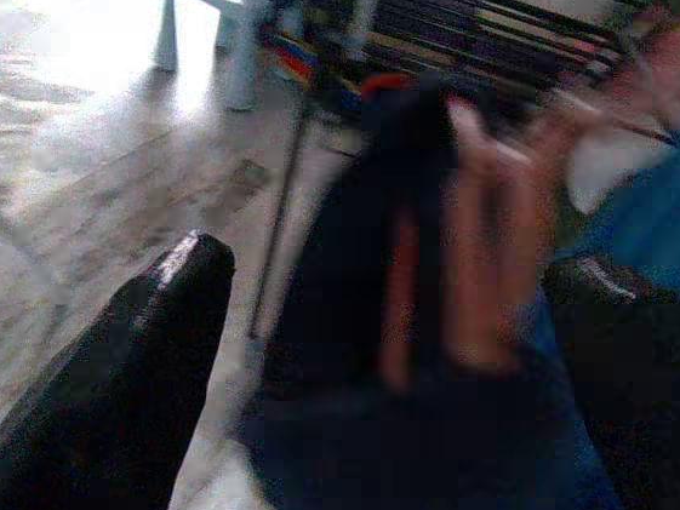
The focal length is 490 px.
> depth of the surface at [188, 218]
105.9 cm
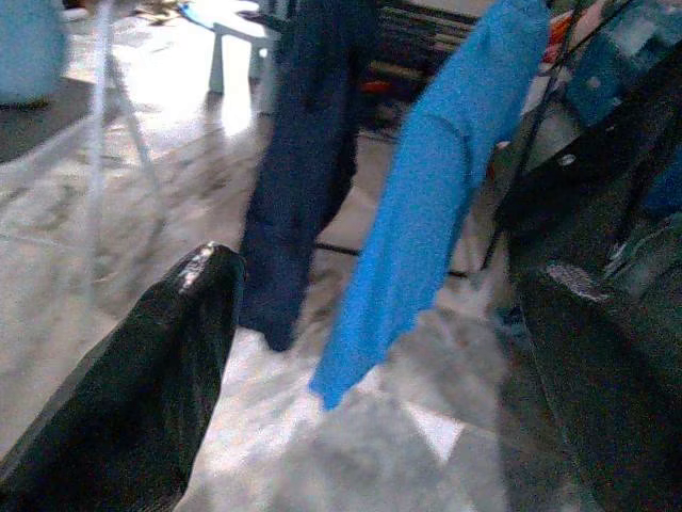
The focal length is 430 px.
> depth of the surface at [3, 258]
101.5 cm
